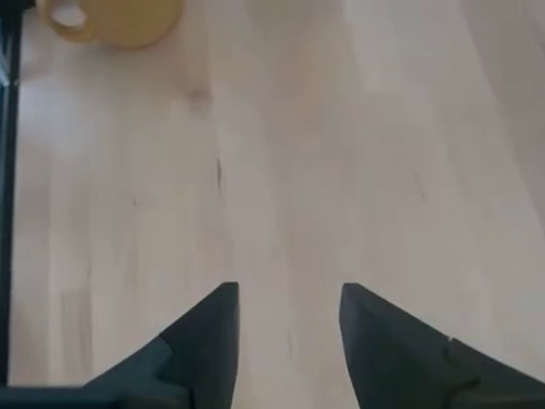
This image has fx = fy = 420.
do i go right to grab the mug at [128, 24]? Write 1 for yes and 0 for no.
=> 0
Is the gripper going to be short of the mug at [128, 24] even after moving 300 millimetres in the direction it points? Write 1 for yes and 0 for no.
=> 1
